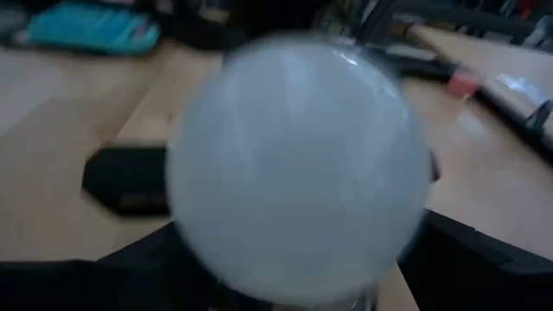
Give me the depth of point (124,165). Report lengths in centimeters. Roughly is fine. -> Estimated at 13 cm.
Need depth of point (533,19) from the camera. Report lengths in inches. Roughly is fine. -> Somewhere near 74 in.
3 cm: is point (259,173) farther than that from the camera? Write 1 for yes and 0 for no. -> 1
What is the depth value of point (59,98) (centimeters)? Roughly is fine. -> 29 cm from the camera.
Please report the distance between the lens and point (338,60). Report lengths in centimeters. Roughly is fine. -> Around 7 cm.
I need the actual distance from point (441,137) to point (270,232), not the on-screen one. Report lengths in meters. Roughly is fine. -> I get 0.38 m.
